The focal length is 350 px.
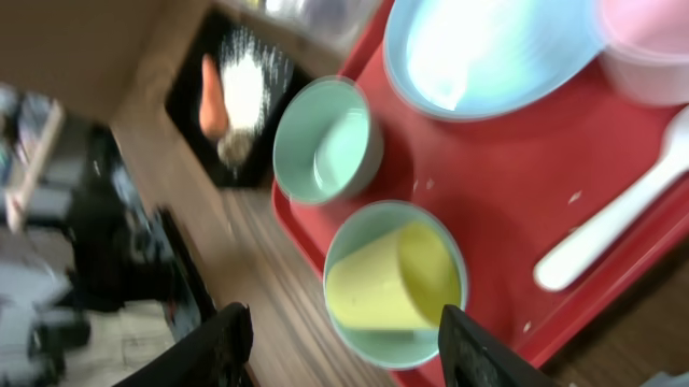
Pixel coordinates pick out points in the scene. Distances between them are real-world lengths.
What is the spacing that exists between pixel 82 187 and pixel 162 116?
1873 millimetres

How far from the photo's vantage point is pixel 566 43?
9.78 inches

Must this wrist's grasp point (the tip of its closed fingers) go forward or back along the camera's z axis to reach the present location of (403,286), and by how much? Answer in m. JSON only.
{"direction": "forward", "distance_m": 0.121}

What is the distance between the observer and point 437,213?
29.1 cm

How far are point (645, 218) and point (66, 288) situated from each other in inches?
19.61

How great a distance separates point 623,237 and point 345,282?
0.18 m

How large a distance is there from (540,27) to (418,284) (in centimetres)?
21.4

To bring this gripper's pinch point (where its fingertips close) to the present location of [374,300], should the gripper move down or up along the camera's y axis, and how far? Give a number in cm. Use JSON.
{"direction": "down", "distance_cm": 3.7}

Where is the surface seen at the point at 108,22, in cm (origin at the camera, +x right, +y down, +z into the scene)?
(-47.8, -35.1, 71.0)

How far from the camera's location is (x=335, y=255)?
0.29 metres

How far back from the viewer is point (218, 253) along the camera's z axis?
476 mm

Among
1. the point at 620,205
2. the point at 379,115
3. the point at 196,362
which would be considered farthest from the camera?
the point at 379,115

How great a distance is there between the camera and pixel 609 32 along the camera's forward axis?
6.59 inches

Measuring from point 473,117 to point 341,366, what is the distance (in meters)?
0.25

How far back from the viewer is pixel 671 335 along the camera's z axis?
197 millimetres

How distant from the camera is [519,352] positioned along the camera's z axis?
0.775ft

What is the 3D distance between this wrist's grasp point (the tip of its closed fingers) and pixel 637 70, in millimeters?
189

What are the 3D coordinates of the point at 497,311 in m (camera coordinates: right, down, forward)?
(0.113, 0.086, 0.251)

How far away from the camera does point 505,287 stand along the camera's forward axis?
0.25 meters

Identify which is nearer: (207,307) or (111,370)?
(207,307)

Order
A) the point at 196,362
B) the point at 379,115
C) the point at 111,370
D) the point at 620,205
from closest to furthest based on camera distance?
1. the point at 196,362
2. the point at 620,205
3. the point at 379,115
4. the point at 111,370

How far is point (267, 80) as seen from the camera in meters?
0.47

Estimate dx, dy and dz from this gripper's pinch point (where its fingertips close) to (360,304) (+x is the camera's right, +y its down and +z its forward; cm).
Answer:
(1.3, 4.3, 14.8)

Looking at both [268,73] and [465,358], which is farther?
[268,73]

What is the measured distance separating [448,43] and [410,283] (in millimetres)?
215

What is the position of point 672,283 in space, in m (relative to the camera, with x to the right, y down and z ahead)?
(0.191, 0.052, 0.200)

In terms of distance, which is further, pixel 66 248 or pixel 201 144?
pixel 201 144
